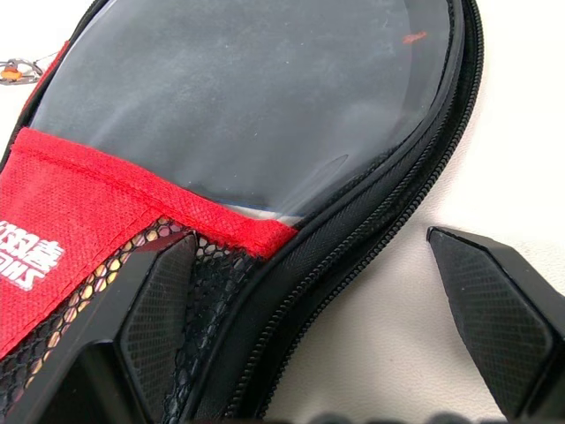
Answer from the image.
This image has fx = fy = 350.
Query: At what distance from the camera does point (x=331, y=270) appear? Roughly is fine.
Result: Depth: 9 centimetres.
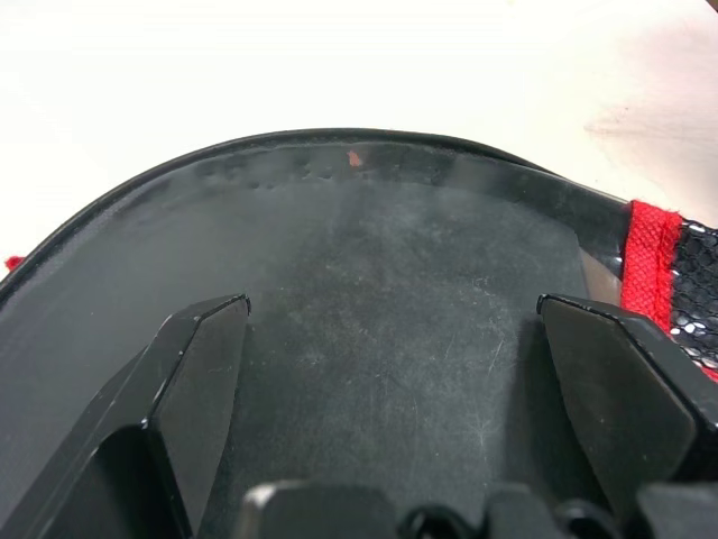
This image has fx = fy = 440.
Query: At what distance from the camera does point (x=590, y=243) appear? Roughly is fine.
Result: Depth: 13 centimetres.
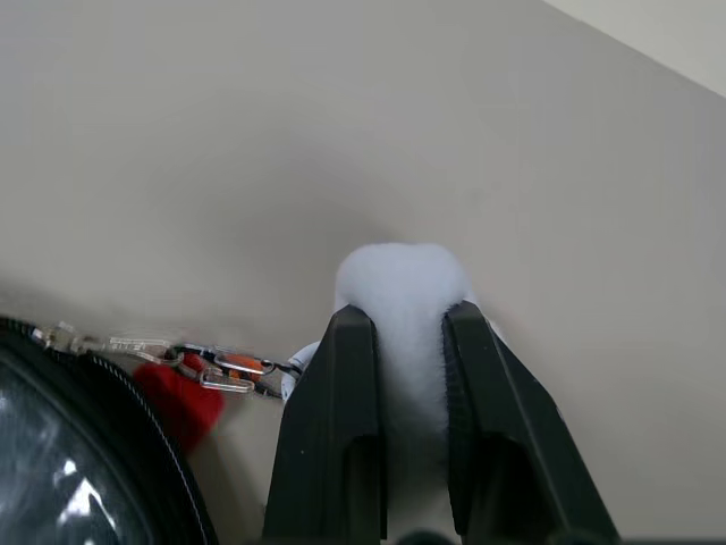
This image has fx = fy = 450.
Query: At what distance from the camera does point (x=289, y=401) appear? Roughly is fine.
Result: Depth: 7 centimetres.
